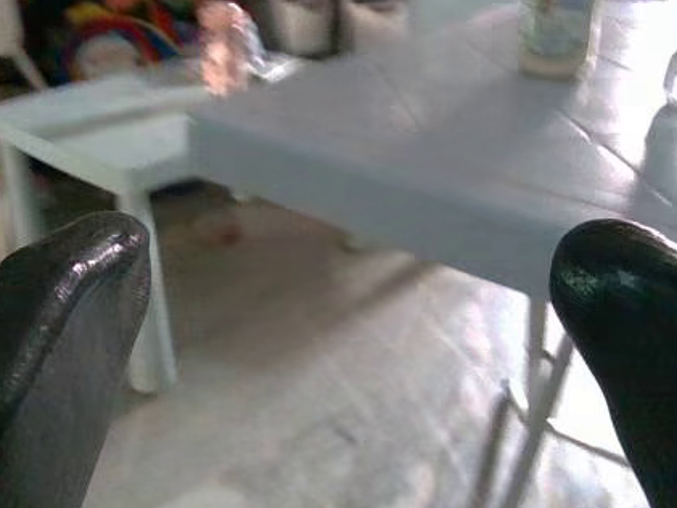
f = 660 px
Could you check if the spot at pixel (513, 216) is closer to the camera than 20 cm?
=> No
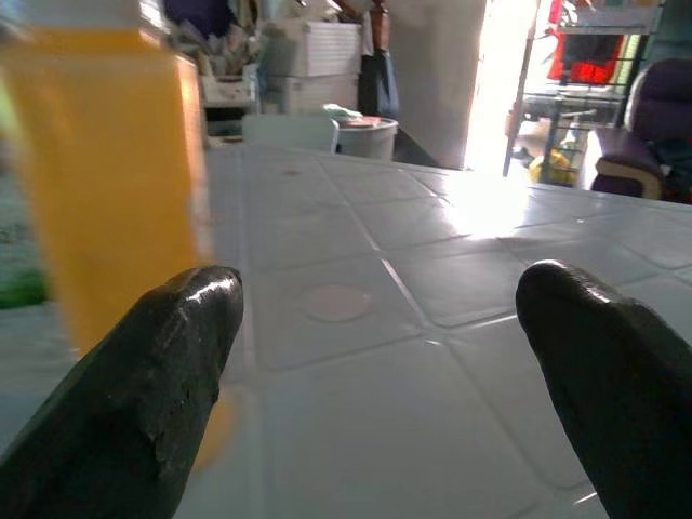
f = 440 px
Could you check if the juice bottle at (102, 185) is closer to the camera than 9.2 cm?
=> No
